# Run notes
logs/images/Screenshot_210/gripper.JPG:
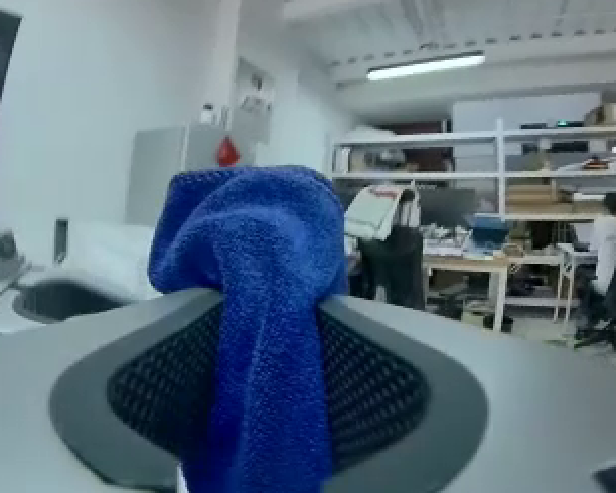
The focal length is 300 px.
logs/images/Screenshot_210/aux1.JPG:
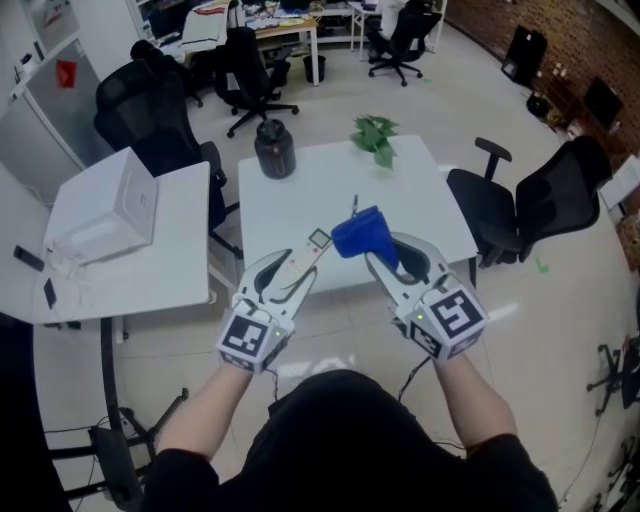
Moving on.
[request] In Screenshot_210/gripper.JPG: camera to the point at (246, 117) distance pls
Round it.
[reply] Maybe 2.1 metres.
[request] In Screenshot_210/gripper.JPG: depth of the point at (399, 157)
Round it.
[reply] Estimated at 4.5 metres.
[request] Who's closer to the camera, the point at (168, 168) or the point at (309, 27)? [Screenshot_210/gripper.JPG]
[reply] The point at (168, 168), by the look of it.
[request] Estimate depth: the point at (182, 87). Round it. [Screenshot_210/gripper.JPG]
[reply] 1.7 metres.
